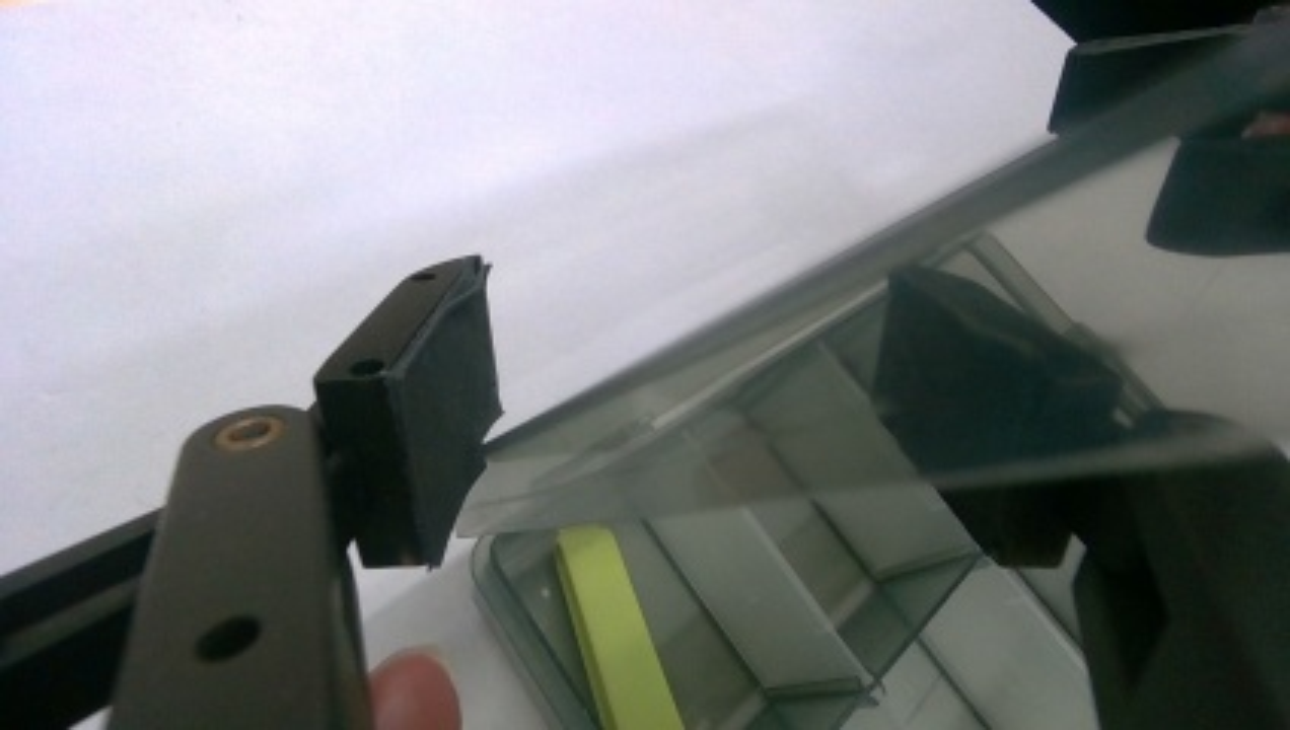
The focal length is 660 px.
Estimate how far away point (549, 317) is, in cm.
19.4
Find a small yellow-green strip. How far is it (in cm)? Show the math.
Location: (616, 640)
Edge pixels: (580, 643), (646, 621)
Size in the image = sqrt((646 - 580)**2 + (643 - 621)**2) = 70 px
Actual size ~ 1.5 cm
Distance = focal length * actual size / size in the image = 660 * 1.5 / 70 = 14.1 cm
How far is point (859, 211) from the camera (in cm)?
27.2
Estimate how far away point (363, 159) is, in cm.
19.9
